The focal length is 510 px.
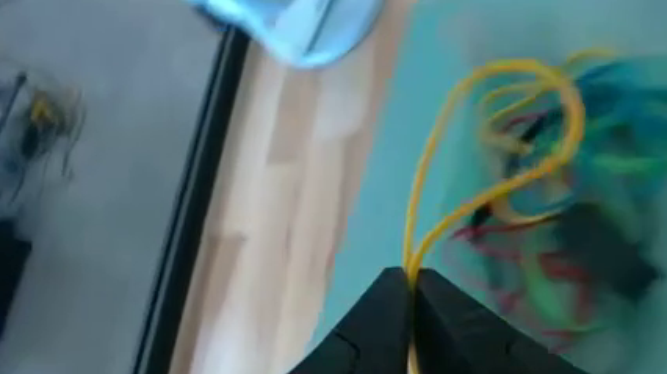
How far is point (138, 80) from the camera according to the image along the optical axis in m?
2.33

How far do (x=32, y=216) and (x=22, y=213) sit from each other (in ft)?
0.33

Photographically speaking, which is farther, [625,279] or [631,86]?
[631,86]

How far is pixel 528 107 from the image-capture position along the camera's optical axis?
0.913 feet

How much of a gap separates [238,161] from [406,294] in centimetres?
33.8

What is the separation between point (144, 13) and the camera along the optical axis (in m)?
2.57

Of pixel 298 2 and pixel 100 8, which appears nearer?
pixel 298 2

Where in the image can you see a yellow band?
[495,151]

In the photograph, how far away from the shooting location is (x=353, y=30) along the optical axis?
1.265 ft

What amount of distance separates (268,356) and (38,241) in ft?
7.52

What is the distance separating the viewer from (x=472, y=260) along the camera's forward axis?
0.26m

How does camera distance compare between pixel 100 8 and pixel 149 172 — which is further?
pixel 100 8

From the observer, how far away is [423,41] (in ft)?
0.92

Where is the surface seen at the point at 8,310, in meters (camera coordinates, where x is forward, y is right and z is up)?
(2.139, -1.332, -0.510)

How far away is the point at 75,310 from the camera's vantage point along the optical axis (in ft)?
6.22

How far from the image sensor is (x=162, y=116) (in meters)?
2.10

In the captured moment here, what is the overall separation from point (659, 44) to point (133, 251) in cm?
184.9

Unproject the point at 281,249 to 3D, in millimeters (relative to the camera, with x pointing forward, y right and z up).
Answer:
(349, -35, -43)
